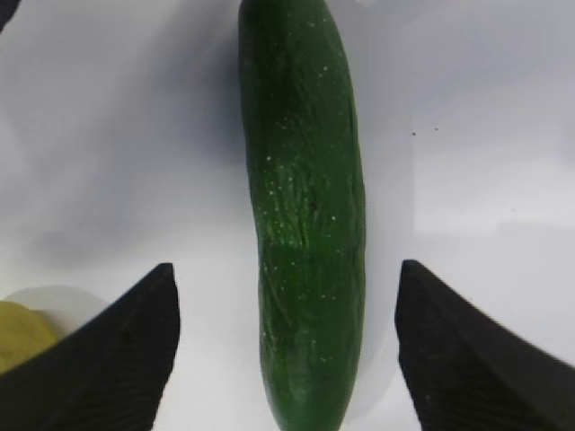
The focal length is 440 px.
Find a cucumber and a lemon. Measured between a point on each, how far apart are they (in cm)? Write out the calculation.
Cucumber: at (305, 206), depth ≈ 15.4 cm
Lemon: at (22, 335), depth ≈ 17.1 cm
Gap across the image ≈ 11.9 cm
Depth gap = 17.1 − 15.4 = 1.7 cm
Total distance = √(gap across the image² + depth gap²) = √(11.9² + 1.7²) = 12.0 cm
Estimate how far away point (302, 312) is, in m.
0.155
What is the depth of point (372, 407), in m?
0.189
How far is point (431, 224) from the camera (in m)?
0.192
